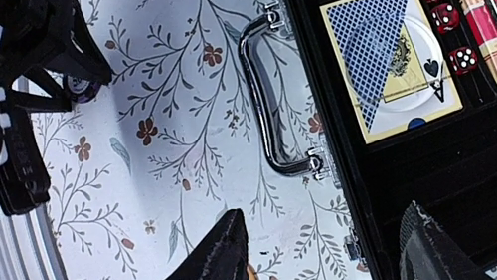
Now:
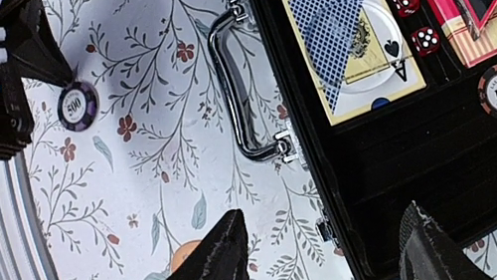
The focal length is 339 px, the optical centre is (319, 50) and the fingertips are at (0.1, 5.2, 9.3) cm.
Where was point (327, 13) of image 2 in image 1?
[367, 26]
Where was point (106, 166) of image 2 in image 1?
[123, 169]
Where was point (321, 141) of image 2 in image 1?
[357, 161]
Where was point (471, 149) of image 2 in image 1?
out of view
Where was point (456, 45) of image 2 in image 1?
[493, 67]
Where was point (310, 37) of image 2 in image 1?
[349, 51]
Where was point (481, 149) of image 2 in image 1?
out of view
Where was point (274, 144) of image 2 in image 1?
[306, 161]
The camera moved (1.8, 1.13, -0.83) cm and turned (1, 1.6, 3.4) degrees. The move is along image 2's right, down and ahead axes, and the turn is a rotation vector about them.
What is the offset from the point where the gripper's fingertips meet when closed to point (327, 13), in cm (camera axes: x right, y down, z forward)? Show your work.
Same point in image 1: (367, 26)
Lens distortion: small
Corrected for the turn = (367, 26) rotated by (-1, -1.6, -3.4) degrees = (356, 29)
Disparity in x = 356 - 327 = 29 px
Pixels from centre = 356 - 319 = 37 px
Depth = (focal length * move right - pixels from centre * move ahead) / disparity = (339 * 1.8 - 37 * (-0.83)) / 29 = (610.2 - (-30.71)) / 29 = 640.91 / 29 = 22.1 cm
Right of the camera = (x - centre x) * depth / focal length = (327 - 319) * 22.1 / 339 = 0.5 cm
Down from the camera = (y - centre y) * depth / focal length = (13 - 50) * 22.1 / 339 = -2.4 cm
Offset = (right, down, depth) - fingertips = (0.5, -2.4, 22.1) - (0.1, 5.2, 9.3) = (0.4, -7.6, 12.8) cm
Between the fingers? no
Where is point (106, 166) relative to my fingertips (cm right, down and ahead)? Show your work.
Same point in image 1: (123, 169)
Lens distortion: large, but it mostly cancels out here
Corrected for the turn = (123, 169) rotated by (-1, -1.6, -3.4) degrees = (117, 190)
Disparity in y = 190 - 166 = 24 px
Pixels from centre = 190 - 50 = 140 px
Depth = (focal length * move down - pixels from centre * move ahead) / disparity = (339 * 1.13 - 140 * (-0.83)) / 24 = (383.07 - (-116.2)) / 24 = 499.27 / 24 = 20.8 cm
Right of the camera ~ -15.9 cm
Down from the camera ~ 8.6 cm
Offset = (right, down, depth) - fingertips = (-15.9, 8.6, 20.8) - (0.1, 5.2, 9.3) = (-16.0, 3.4, 11.5) cm
Between the fingers? no
